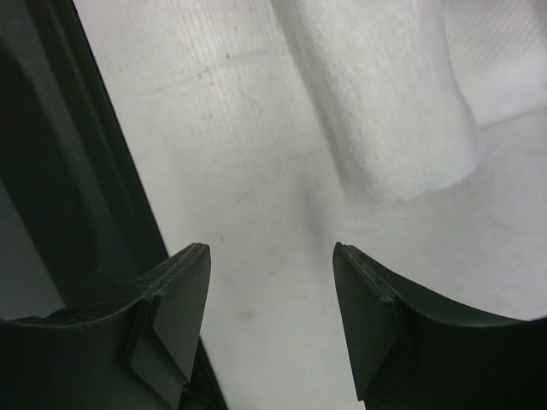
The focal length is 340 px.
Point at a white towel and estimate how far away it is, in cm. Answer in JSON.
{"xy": [373, 59], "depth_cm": 19.0}
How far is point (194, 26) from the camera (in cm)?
25.7
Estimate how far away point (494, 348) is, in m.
0.05
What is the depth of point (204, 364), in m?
0.37
